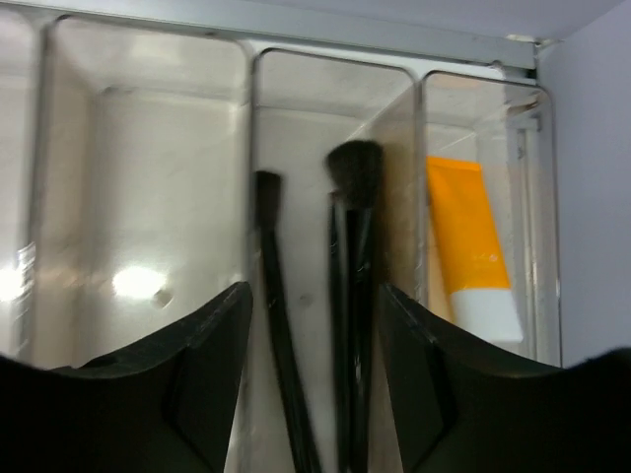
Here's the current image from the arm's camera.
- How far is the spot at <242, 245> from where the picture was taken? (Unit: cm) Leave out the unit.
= 21.9
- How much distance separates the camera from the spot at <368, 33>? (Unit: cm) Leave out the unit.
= 26.1
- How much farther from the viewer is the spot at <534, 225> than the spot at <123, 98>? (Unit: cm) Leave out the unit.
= 8.8
